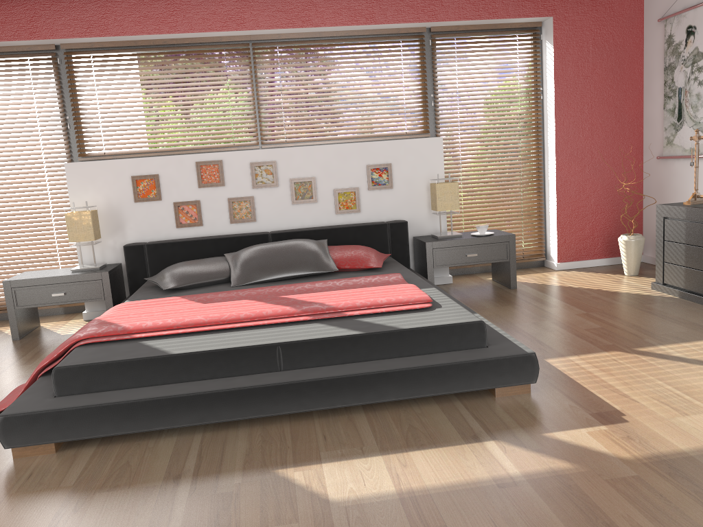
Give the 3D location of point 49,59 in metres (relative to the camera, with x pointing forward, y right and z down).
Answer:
(4.65, -2.31, -1.56)

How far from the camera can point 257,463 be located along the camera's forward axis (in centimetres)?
219

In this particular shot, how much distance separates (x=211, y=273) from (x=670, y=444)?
286 centimetres

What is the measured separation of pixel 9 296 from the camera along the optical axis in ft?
13.7

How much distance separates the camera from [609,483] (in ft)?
6.22

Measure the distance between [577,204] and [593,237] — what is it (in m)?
0.33

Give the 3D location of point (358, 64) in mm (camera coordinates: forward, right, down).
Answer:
(5033, 60, -1649)

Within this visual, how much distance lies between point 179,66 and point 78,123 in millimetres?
902

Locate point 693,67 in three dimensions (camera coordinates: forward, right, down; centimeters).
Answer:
(452, 254, -146)

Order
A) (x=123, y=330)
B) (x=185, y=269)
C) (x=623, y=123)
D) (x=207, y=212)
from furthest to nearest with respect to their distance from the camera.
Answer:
(x=623, y=123) → (x=207, y=212) → (x=185, y=269) → (x=123, y=330)

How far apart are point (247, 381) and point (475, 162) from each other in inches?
133

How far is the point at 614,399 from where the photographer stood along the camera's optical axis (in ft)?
8.26

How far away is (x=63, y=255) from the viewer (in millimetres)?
4873

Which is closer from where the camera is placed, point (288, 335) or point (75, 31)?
point (288, 335)

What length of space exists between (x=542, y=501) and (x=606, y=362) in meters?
1.33

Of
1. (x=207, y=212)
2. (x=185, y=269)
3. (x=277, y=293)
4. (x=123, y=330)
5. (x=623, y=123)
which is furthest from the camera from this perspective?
(x=623, y=123)

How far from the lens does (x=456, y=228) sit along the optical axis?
5.30 meters

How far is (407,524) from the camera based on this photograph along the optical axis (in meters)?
1.76

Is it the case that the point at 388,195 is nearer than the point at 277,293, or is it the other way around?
the point at 277,293

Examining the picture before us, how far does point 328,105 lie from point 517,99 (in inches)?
64.1

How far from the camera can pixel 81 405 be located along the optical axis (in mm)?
2372

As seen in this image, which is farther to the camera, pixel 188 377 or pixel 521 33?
pixel 521 33

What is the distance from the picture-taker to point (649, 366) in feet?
9.38
